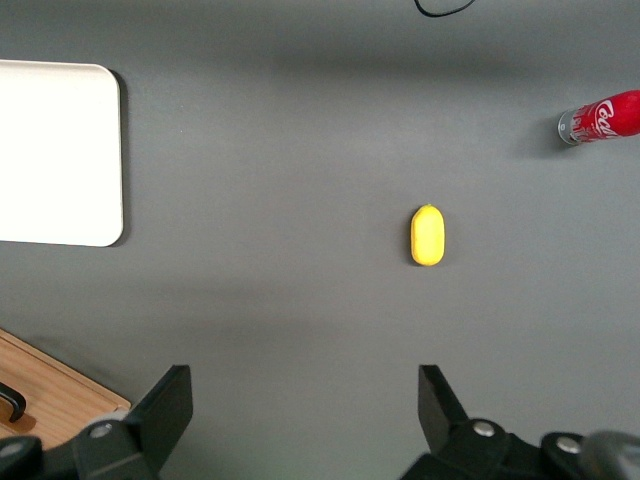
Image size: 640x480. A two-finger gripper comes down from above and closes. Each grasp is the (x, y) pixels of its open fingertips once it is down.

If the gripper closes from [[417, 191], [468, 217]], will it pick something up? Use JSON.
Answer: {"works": false, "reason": "slips"}

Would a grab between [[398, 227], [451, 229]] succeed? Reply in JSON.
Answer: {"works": true}

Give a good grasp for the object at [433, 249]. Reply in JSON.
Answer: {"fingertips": [[402, 235], [446, 232]]}

